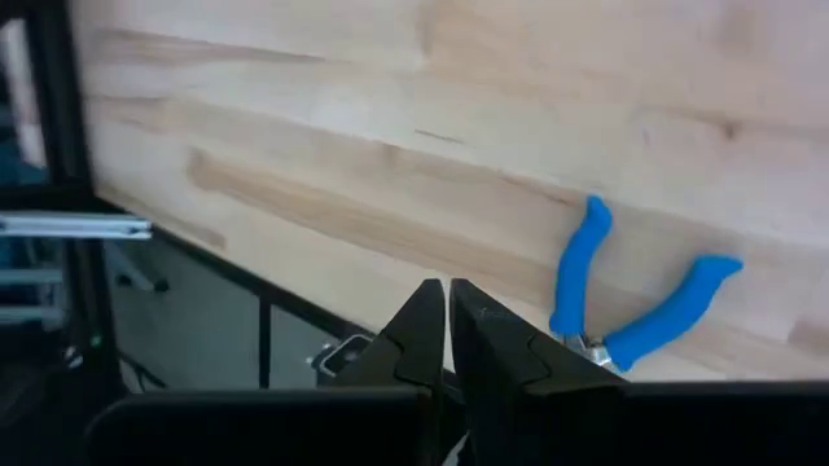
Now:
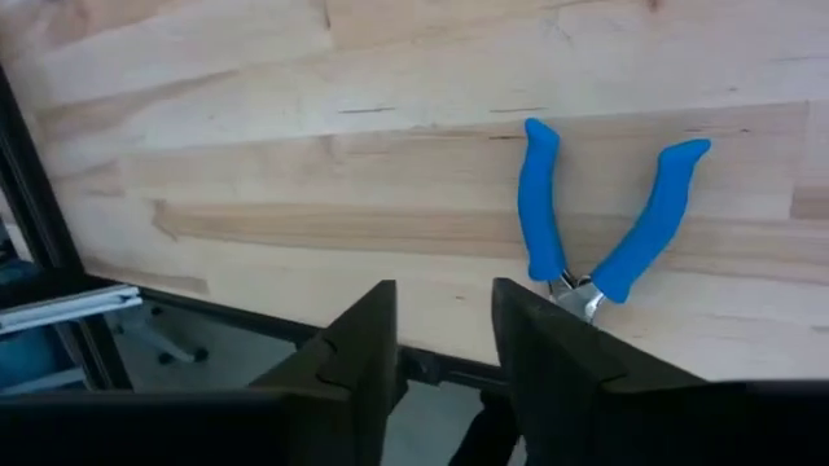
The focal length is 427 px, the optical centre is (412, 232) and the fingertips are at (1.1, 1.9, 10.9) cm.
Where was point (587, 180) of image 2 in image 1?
[623, 260]
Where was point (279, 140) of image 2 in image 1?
[345, 135]
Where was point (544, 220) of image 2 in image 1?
[579, 284]
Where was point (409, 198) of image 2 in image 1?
[456, 226]
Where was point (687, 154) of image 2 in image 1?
[720, 268]
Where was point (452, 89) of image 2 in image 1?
[527, 145]
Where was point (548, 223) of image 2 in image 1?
[580, 286]
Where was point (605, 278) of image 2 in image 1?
[616, 347]
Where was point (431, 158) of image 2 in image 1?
[488, 198]
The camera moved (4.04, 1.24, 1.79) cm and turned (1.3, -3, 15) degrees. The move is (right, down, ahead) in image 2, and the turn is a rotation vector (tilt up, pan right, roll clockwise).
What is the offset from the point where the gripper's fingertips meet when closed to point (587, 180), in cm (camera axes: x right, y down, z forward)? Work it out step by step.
In image 1: (623, 260)
Lens distortion: small
With the camera's turn undone = (623, 260) rotated by (-1.3, 3, -15) degrees = (653, 210)
Parallax in x = 653 - 587 = 66 px
Pixels from centre = 653 - 412 = 241 px
Depth = (focal length × move right - pixels from centre × move ahead) / parallax = (427 × 4.04 - 241 × 1.79) / 66 = (1725.08 - 431.39) / 66 = 1293.69 / 66 = 19.6 cm
Right of the camera = (x - centre x) × depth / focal length = (587 - 412) × 19.6 / 427 = 8.0 cm
Down from the camera = (y - centre y) × depth / focal length = (180 - 232) × 19.6 / 427 = -2.4 cm
Offset = (right, down, depth) - fingertips = (8.0, -2.4, 19.6) - (1.1, 1.9, 10.9) = (6.9, -4.3, 8.7) cm
Between the fingers? no
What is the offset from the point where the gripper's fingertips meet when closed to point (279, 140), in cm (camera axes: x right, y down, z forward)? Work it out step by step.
In image 1: (345, 135)
Lens distortion: small
With the camera's turn undone = (345, 135) rotated by (-1.3, 3, -15) degrees = (347, 163)
Parallax in x = 347 - 279 = 68 px
Pixels from centre = 347 - 412 = -65 px
Depth = (focal length × move right - pixels from centre × move ahead) / parallax = (427 × 4.04 - (-65) × 1.79) / 68 = (1725.08 - (-116.35)) / 68 = 1841.43 / 68 = 27.1 cm
Right of the camera = (x - centre x) × depth / focal length = (279 - 412) × 27.1 / 427 = -8.4 cm
Down from the camera = (y - centre y) × depth / focal length = (140 - 232) × 27.1 / 427 = -5.8 cm
Offset = (right, down, depth) - fingertips = (-8.4, -5.8, 27.1) - (1.1, 1.9, 10.9) = (-9.5, -7.7, 16.2) cm
Between the fingers? no
